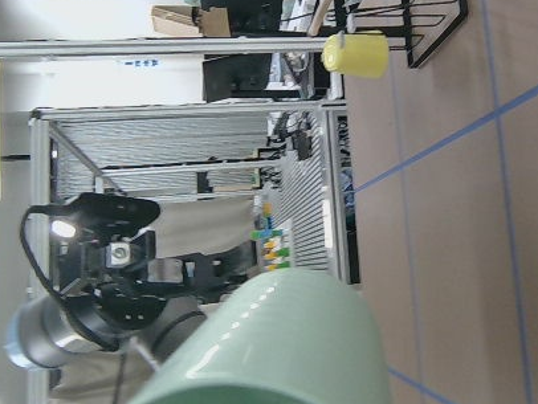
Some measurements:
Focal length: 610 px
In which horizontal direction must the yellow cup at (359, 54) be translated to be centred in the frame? left
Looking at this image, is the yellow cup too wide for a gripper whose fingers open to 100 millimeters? no
